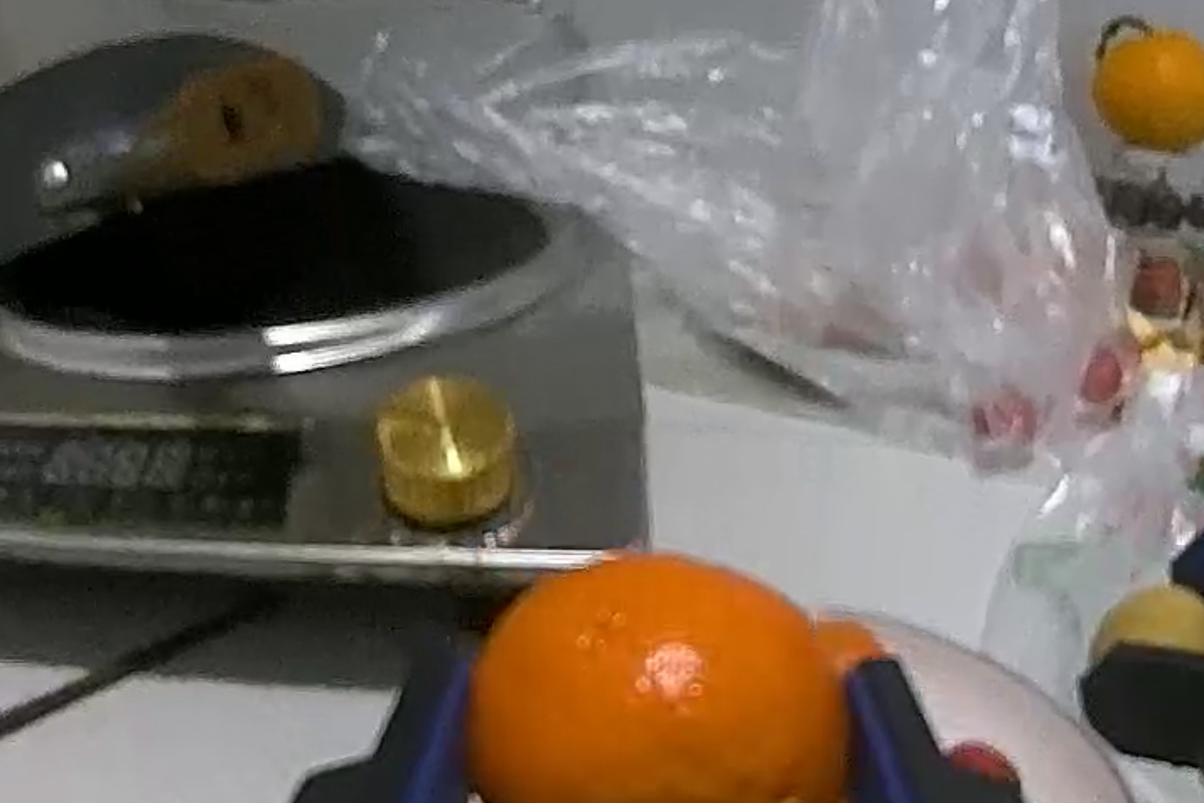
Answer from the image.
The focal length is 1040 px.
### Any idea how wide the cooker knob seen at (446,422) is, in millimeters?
Roughly 38 millimeters

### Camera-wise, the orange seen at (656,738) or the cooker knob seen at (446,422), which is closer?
The orange

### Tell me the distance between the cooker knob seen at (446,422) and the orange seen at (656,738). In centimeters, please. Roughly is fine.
Roughly 19 centimeters

